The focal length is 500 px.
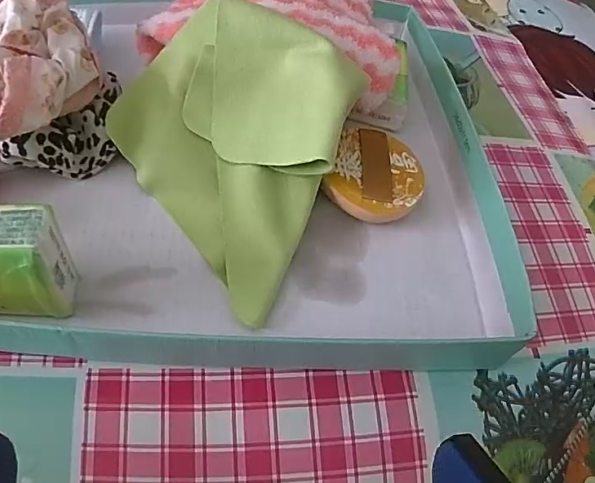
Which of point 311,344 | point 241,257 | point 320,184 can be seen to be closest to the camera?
point 311,344

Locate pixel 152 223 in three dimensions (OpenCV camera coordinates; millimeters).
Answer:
(-59, -8, 201)

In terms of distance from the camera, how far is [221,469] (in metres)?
0.15

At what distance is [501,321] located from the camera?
0.633 feet

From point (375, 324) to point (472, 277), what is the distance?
0.05 metres

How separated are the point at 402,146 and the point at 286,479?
5.98 inches

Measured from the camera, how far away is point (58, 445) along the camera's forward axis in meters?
0.15

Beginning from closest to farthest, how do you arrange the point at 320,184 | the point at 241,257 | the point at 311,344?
the point at 311,344
the point at 241,257
the point at 320,184

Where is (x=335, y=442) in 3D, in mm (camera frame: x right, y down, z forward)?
(15, 69, 163)

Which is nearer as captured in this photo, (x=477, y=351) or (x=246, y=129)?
(x=477, y=351)

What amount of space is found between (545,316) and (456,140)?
3.73 inches

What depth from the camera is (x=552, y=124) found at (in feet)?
0.97

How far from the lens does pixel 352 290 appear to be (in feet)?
0.65

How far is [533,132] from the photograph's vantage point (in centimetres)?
28.6

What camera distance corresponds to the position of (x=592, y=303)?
21.6 cm

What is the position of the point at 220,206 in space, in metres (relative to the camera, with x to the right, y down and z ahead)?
(-0.030, -0.014, 0.199)

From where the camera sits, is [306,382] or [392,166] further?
[392,166]

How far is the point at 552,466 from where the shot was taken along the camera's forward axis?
0.17 m

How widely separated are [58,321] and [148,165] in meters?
0.08

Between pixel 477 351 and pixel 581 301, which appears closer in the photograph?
pixel 477 351

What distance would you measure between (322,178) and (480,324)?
3.52 inches

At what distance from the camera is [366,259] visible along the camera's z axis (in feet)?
0.68

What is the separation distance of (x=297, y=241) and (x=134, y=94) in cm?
9.6
